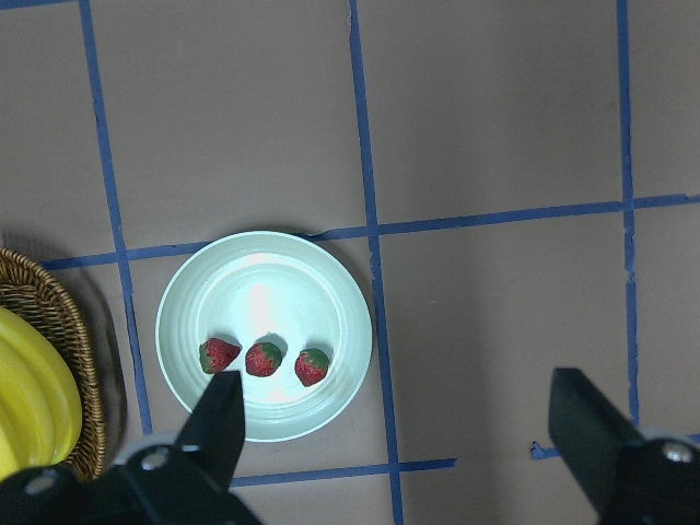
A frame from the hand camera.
Tell me the width of the small red strawberry @ 312,363 in the real world. Answer in a sentence.
The real width of the small red strawberry @ 312,363 is roughly 1.2 in.
Work out how far the plate @ 254,287 is from the camera's viewpoint. Answer in a sentence.
The distance from the camera to the plate @ 254,287 is 18.9 in.
